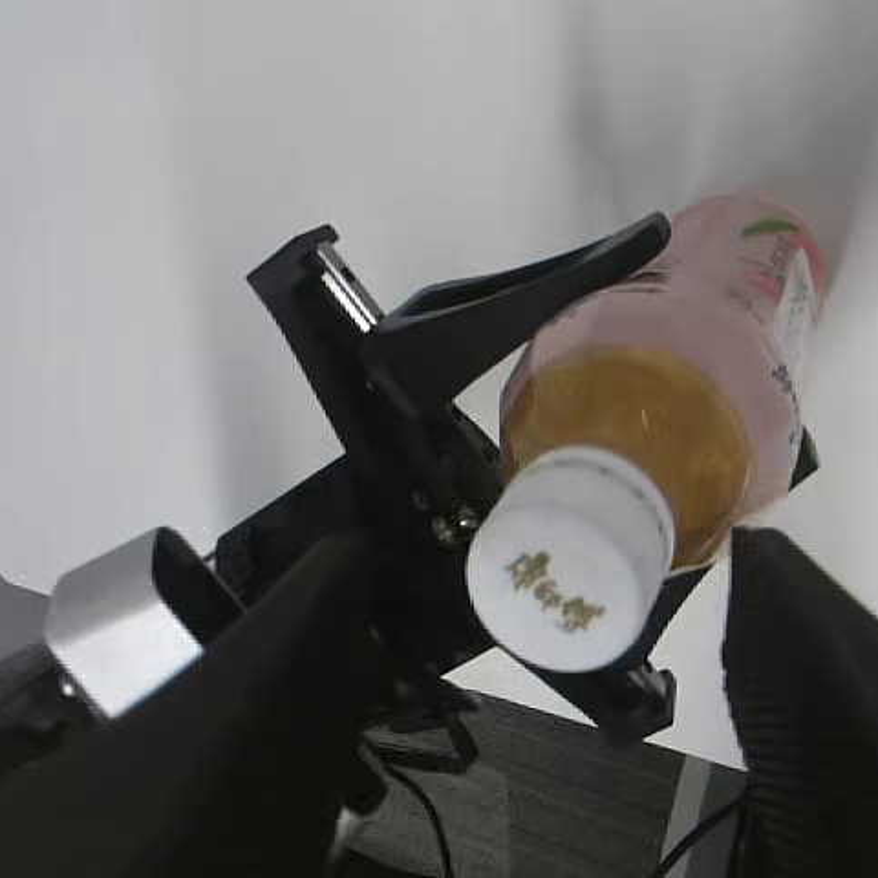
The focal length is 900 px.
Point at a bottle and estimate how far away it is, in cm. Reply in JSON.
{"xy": [699, 392], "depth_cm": 13.9}
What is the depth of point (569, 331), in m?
0.153
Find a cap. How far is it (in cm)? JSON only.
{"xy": [573, 556], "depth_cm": 10.8}
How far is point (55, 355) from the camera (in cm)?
56.8
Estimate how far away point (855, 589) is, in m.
0.359
